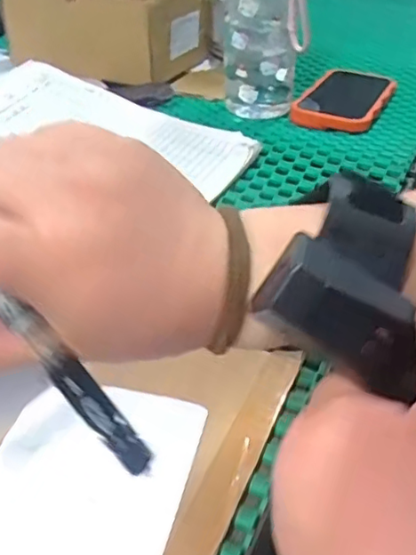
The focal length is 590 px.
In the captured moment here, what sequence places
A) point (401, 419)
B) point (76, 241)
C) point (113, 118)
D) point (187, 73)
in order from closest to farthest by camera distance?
point (401, 419)
point (76, 241)
point (113, 118)
point (187, 73)

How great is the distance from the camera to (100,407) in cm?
20.7

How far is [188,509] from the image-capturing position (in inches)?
10.96

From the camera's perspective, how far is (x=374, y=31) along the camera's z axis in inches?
37.72

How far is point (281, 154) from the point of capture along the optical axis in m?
0.516

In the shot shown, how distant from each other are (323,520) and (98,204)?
116 mm

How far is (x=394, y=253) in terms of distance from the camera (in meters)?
0.216

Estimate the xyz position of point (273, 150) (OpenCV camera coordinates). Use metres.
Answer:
(0.058, -0.113, 0.521)

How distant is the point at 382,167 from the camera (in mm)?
494

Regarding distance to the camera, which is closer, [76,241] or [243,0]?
[76,241]

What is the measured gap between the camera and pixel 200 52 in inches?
27.63

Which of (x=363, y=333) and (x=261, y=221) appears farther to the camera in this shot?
(x=261, y=221)

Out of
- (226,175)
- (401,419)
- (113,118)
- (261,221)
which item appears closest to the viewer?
(401,419)

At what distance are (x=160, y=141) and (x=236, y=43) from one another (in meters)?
0.122

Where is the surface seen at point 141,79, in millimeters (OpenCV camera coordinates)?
(-73, -216, 637)

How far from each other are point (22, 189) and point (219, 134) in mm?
347

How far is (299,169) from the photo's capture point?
50.3 cm

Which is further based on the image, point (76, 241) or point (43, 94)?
point (43, 94)

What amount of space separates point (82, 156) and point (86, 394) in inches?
3.14

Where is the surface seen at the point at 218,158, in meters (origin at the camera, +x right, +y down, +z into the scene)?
(0.009, -0.102, 0.505)

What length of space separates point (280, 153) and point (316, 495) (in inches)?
15.08

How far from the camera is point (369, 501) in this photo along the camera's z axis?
0.163 meters

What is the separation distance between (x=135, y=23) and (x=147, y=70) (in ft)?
0.165
